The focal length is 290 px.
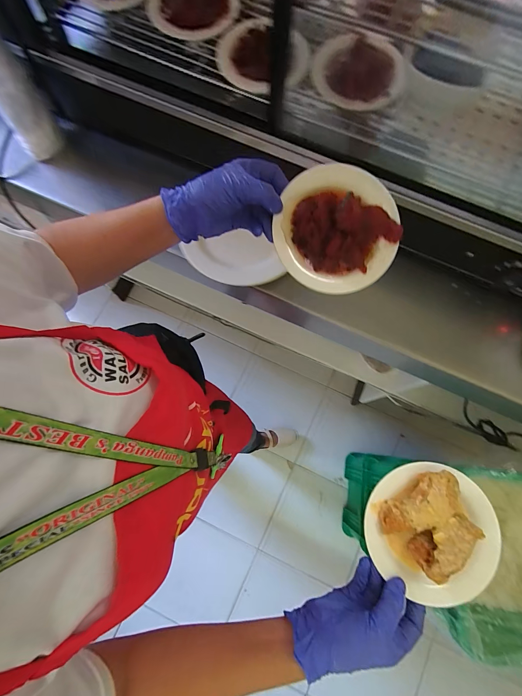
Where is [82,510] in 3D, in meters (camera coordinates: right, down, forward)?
(-0.127, 0.117, 0.192)

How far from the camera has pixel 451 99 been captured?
0.520 metres

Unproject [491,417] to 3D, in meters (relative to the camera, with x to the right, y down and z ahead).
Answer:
(0.604, 0.193, 0.786)

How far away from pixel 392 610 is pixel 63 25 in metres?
0.984

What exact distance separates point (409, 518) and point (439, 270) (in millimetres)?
480

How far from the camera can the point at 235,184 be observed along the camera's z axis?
33.5 centimetres

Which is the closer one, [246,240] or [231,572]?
[246,240]

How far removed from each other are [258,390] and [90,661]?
121.7 cm

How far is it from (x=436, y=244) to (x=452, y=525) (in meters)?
0.464

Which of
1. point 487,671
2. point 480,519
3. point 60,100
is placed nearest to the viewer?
point 480,519

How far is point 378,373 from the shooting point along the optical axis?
0.989 m

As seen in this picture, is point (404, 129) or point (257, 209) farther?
point (404, 129)

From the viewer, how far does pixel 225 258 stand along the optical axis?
59.7 centimetres

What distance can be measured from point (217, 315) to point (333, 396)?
719 millimetres

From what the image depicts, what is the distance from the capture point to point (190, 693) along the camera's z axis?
248mm

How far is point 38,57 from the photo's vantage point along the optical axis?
0.582 metres

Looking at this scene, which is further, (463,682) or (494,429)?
(463,682)

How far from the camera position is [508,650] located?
525 mm

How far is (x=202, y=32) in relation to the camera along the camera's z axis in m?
0.549

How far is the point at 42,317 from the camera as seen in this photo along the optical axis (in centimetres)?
22.4

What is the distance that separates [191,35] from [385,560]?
2.720 feet

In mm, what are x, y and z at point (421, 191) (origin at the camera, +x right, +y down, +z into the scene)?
(253, -240, 509)

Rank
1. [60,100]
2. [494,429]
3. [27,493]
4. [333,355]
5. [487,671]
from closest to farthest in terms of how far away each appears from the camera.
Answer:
[27,493], [60,100], [494,429], [333,355], [487,671]
